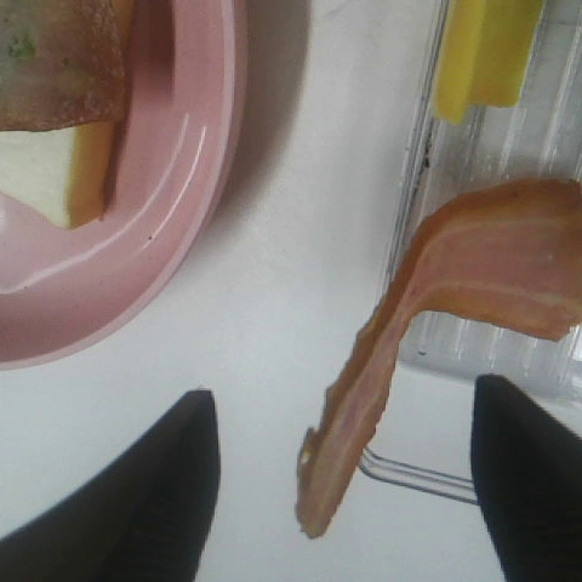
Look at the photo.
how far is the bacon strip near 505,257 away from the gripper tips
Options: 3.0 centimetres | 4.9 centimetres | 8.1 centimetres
8.1 centimetres

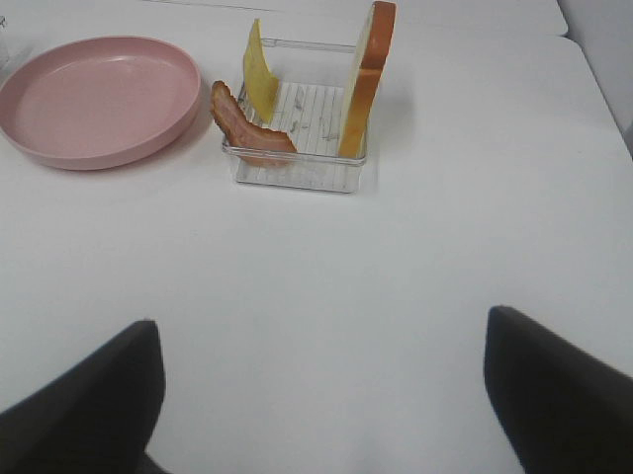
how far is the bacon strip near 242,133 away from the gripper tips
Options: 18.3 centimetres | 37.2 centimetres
37.2 centimetres

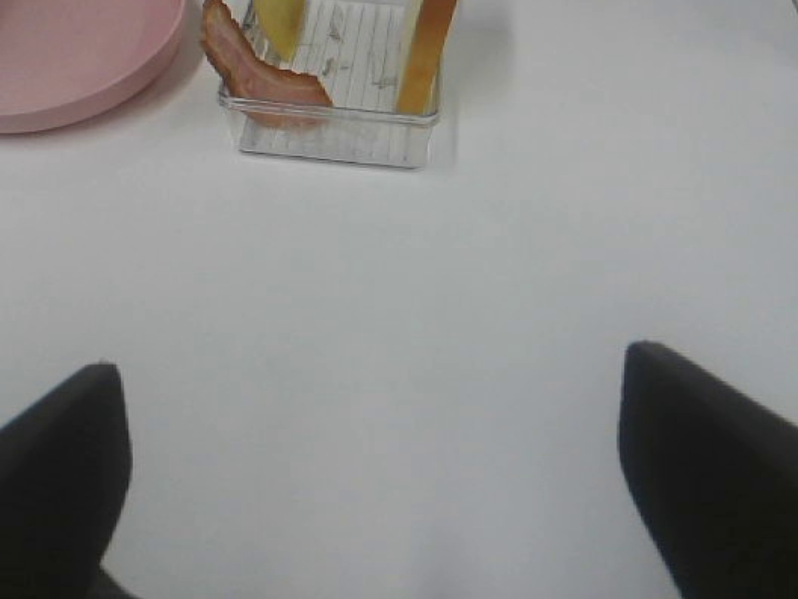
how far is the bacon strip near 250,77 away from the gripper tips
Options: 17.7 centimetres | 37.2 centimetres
37.2 centimetres

